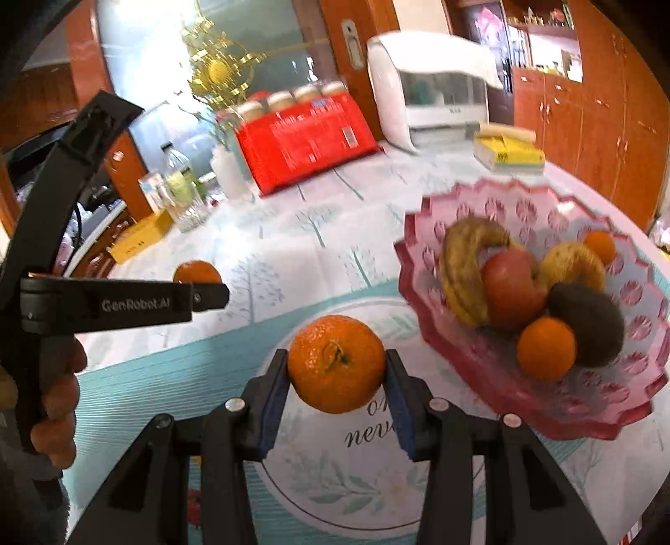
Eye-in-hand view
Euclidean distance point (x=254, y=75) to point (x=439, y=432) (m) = 0.741
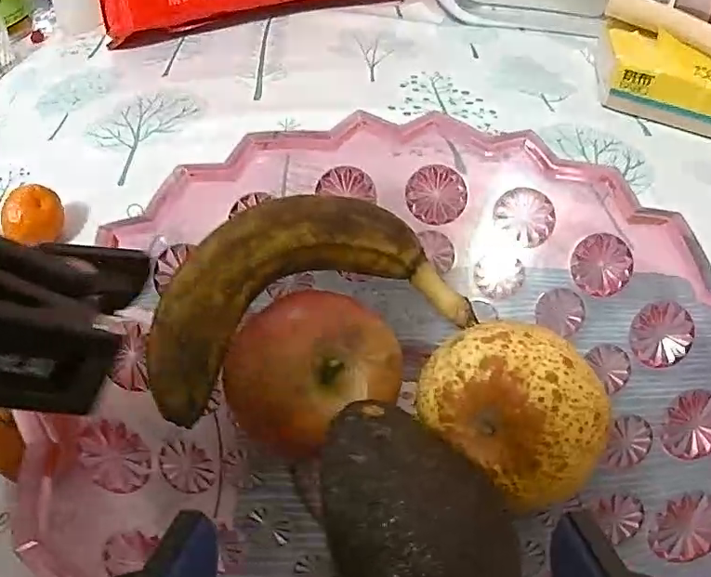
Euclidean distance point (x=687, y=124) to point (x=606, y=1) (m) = 0.178
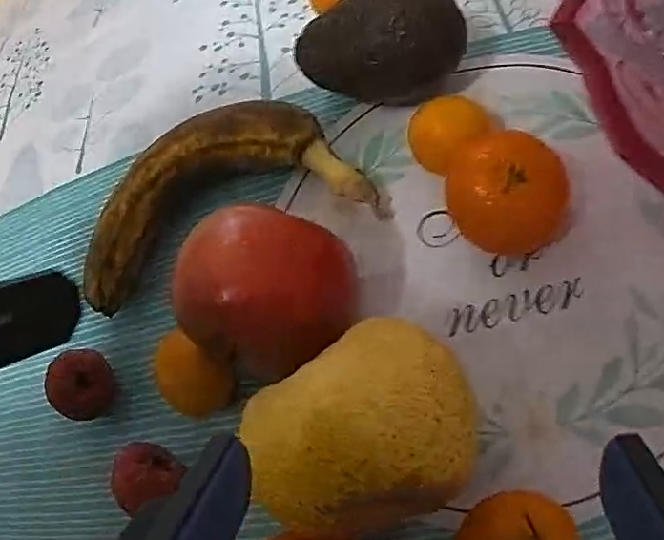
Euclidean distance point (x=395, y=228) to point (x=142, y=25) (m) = 0.261
